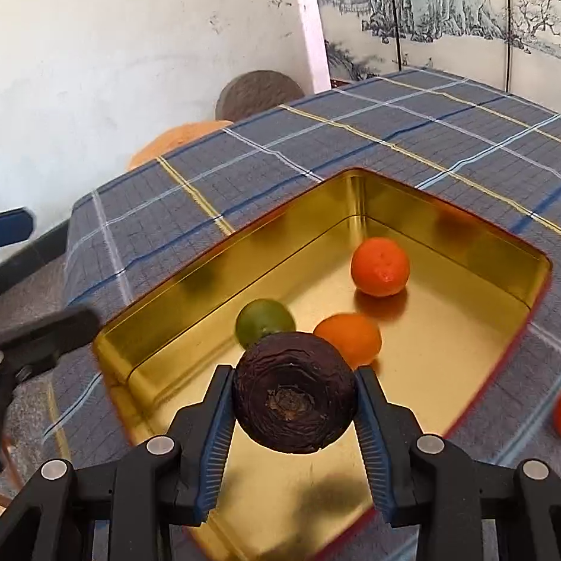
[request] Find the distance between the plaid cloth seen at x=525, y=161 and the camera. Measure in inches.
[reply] 13.6in.
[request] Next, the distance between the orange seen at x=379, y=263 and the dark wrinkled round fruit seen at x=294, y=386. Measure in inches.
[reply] 5.5in.
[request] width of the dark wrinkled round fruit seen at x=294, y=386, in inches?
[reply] 1.5in.
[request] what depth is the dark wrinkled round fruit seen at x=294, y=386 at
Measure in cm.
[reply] 10.6cm.
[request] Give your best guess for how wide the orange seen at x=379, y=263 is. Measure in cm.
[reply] 3.8cm.
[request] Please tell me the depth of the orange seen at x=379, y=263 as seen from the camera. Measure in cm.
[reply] 22.8cm.
